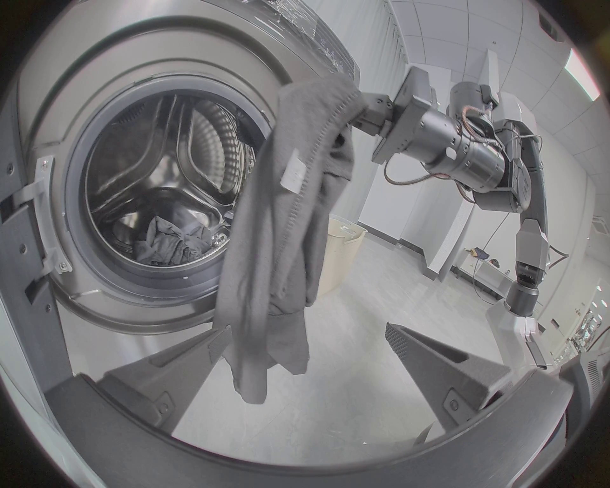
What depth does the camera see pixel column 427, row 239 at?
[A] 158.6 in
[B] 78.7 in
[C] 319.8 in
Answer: [B] 78.7 in
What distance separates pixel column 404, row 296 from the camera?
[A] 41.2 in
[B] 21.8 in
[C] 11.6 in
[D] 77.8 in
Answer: [A] 41.2 in
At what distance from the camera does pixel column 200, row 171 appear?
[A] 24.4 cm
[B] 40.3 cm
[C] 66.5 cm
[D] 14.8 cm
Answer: [B] 40.3 cm
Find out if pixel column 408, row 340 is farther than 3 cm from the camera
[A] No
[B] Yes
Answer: [B] Yes
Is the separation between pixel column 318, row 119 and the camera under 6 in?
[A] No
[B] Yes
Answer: [B] Yes
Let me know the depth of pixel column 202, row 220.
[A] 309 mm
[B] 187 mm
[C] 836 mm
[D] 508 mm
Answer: [D] 508 mm
